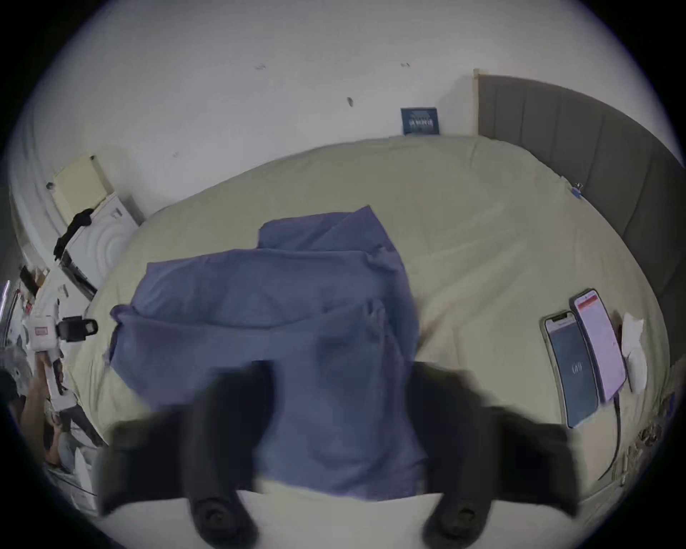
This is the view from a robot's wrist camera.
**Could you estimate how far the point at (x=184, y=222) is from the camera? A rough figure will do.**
I'd estimate 65 centimeters.

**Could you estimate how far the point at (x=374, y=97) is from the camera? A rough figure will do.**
I'd estimate 67 centimeters.

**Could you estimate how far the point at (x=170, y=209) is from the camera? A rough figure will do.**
I'd estimate 95 centimeters.

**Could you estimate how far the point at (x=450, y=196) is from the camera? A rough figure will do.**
I'd estimate 36 centimeters.

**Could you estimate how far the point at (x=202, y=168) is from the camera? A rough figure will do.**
I'd estimate 87 centimeters.

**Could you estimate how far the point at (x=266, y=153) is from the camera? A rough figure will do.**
I'd estimate 86 centimeters.

